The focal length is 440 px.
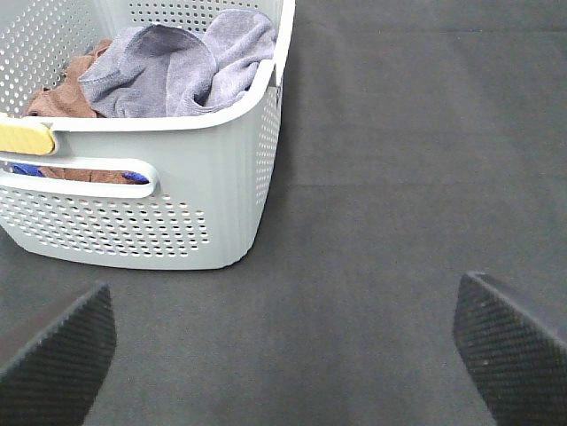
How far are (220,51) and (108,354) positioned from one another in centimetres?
42.8

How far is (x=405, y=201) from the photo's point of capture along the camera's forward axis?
463mm

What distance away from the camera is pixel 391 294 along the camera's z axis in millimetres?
394

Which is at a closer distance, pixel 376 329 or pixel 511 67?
pixel 376 329

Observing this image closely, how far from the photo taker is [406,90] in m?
0.585

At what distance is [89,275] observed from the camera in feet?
1.319

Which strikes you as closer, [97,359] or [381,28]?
[97,359]

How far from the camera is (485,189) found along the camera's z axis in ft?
1.557

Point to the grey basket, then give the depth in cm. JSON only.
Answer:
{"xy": [176, 177], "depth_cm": 29.0}

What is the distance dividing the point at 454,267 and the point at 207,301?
230 mm

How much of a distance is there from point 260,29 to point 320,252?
0.268 metres

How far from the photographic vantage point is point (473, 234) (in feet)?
1.431

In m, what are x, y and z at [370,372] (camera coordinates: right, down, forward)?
(0.071, 0.142, 0.351)

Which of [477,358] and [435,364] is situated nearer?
[477,358]

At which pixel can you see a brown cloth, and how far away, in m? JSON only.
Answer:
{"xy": [61, 94], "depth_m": 0.451}

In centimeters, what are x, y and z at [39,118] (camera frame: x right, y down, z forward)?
(-13.9, -4.3, 25.4)

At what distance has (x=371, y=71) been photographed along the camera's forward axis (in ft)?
2.002

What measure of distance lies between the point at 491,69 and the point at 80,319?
2.121 feet

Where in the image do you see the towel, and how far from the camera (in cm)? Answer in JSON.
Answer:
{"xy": [169, 67], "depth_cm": 48.4}

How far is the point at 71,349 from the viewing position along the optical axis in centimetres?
9.8

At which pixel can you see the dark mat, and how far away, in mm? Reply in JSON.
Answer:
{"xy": [399, 133], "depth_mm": 530}
